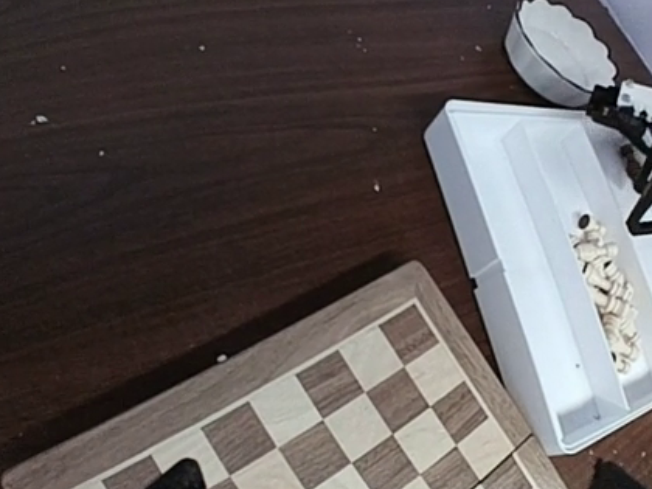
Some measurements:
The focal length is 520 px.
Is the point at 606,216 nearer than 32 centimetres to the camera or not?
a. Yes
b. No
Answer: b.
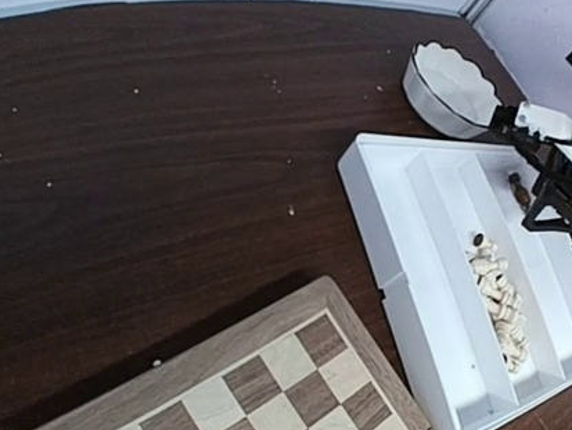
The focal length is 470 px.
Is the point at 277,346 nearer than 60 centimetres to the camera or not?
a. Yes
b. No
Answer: a.
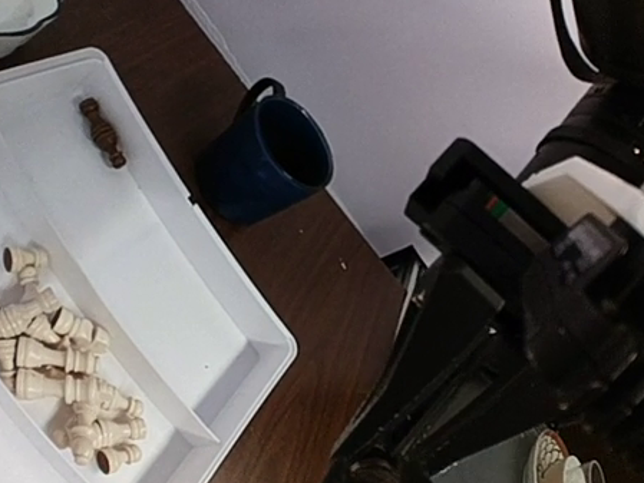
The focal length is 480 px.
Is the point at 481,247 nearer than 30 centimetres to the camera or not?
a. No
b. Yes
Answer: b.
